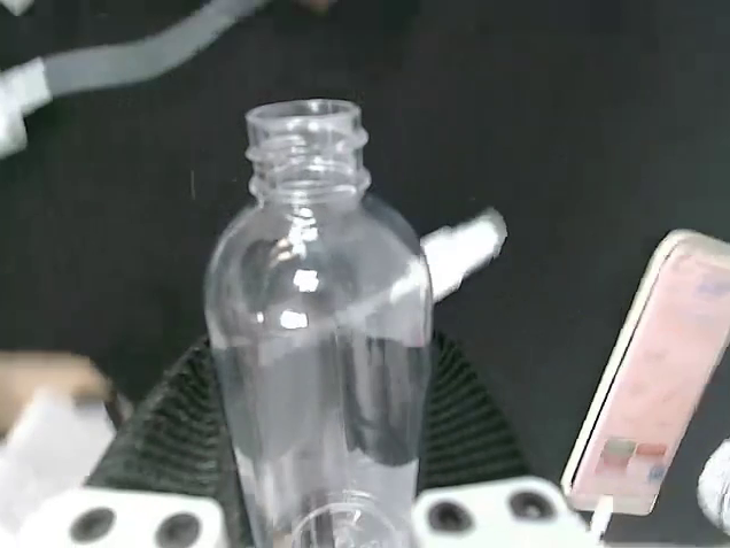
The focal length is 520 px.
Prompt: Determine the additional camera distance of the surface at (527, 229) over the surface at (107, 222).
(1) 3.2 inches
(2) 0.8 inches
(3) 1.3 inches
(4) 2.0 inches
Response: 4

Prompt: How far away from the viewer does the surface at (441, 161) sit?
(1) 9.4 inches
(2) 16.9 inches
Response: 1

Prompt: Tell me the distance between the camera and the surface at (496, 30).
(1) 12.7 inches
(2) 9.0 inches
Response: 2

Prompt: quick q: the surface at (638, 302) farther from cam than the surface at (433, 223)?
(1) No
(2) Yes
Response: 2

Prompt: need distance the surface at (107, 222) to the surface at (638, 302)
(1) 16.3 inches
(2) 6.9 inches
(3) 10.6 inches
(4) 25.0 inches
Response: 3

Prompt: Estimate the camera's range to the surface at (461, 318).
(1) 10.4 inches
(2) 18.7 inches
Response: 1

